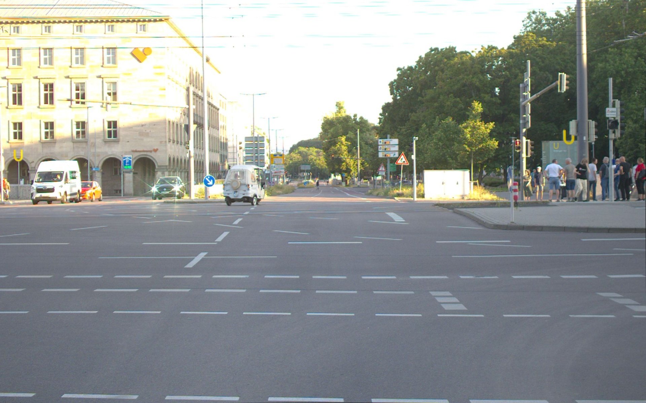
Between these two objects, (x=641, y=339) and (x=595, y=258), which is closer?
(x=641, y=339)

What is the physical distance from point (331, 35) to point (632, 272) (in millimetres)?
20541

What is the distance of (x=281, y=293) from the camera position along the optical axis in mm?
14488

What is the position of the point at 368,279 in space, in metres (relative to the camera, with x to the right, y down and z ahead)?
(0.67, 1.15, 16.18)

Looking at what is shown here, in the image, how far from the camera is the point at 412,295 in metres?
14.4

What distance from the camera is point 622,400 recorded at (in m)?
8.10

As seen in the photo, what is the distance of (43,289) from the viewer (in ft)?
48.7

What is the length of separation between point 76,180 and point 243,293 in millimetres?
57914

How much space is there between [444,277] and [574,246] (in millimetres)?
5810

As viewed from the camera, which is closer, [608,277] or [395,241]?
[608,277]

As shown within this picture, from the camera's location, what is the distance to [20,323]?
11.7 meters

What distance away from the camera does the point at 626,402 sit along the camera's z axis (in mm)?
8012

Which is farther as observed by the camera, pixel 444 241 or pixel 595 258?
pixel 444 241

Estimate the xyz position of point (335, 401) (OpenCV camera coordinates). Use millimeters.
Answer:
(104, 1395, 7900)

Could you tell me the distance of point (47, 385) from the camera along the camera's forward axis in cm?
835

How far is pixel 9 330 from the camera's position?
11.1m

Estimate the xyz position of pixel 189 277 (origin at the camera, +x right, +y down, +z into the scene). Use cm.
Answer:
(-185, 113, 1629)

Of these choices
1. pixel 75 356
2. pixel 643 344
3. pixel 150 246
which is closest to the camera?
pixel 75 356

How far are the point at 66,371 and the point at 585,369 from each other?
13.5ft

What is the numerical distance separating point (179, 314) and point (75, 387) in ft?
13.0

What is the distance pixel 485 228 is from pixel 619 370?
1759cm

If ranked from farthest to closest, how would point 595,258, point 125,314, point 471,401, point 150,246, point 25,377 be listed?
point 150,246 → point 595,258 → point 125,314 → point 25,377 → point 471,401

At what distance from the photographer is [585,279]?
16.2 meters
